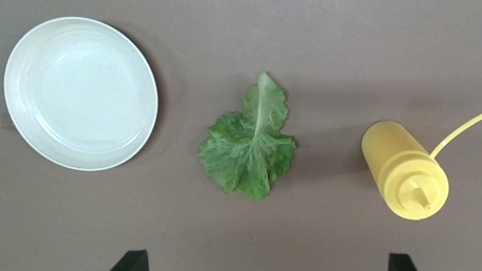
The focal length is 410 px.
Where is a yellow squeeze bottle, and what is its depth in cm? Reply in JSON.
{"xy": [413, 182], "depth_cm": 37.4}
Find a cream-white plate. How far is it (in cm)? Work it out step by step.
Pixel: (79, 84)
Opposite edges: (4, 94), (156, 94)
Size in pixels = 156 - 4 = 152 px
Physical size: about 19.9 cm
Distance = focal length * physical size / size in pixels = 410 * 19.9 / 152 = 53.7 cm
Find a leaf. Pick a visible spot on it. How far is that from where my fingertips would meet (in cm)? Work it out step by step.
Where the fingertips would meet: at (273, 263), depth: about 16.4 cm
Leaf: at (245, 154), depth: about 53.4 cm
Forward = object depth - fingertip depth = 53.4 - 16.4 = 37.0 cm
Right of the fingertips: about -6.1 cm
Down from the fingertips: about -0.8 cm
Straight-line distance = sqrt(forward^2 + right^2 + down^2) = sqrt(37.0^2 + (-6.1)^2 + (-0.8)^2) = 37.5 cm
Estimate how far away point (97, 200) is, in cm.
57.0
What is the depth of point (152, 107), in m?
0.524
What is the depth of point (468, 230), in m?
0.565
